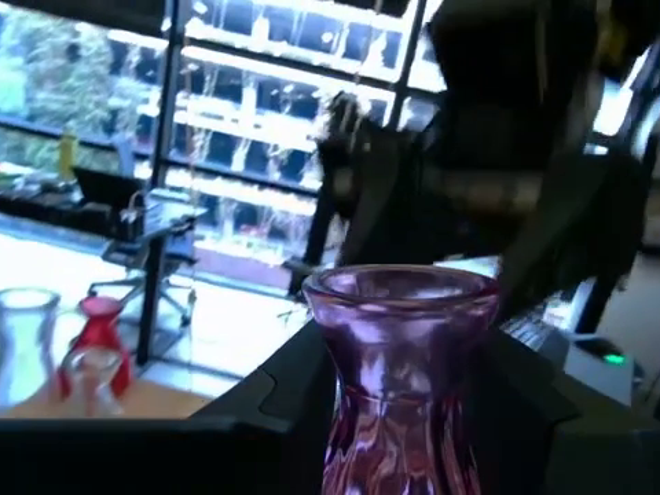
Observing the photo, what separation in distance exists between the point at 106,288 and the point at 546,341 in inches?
105.92

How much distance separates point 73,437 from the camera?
0.04m

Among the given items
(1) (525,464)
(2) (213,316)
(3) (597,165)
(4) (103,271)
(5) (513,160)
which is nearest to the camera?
(1) (525,464)

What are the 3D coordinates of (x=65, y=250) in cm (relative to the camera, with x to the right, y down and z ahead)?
(-198.8, 2.7, 341.5)

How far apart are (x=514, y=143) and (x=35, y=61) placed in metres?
3.89

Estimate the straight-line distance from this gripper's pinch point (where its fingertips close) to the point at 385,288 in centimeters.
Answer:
1.0

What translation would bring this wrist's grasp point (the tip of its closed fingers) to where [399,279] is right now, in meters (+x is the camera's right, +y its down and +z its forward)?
(0.002, -0.012, 0.001)

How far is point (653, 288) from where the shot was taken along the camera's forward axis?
2.48m

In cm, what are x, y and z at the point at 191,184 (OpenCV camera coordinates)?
(-102.9, -46.7, 337.7)

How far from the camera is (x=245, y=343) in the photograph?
2.73 m

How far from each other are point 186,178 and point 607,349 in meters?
2.97

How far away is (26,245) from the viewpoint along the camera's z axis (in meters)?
3.37

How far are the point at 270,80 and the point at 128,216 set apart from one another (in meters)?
1.79

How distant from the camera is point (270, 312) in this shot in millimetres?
3224

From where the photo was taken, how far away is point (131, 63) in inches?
125.00

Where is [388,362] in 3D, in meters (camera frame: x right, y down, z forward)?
(0.010, 0.020, 0.078)

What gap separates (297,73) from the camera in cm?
316.2

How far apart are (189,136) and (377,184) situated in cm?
336.5

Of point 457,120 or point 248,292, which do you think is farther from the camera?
point 248,292

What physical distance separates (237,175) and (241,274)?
29.68 inches

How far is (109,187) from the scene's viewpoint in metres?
2.03

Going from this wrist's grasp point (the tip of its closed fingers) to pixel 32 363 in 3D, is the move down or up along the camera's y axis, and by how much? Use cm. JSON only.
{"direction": "down", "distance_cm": 8.2}

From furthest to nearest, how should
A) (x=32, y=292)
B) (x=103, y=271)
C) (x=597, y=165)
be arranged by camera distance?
(x=103, y=271)
(x=32, y=292)
(x=597, y=165)

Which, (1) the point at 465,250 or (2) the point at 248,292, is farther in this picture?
(2) the point at 248,292

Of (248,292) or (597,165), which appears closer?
(597,165)

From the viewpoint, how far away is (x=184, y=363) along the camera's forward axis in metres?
2.36

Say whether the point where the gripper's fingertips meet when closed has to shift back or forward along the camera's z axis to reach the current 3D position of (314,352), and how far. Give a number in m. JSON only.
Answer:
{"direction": "back", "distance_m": 0.028}
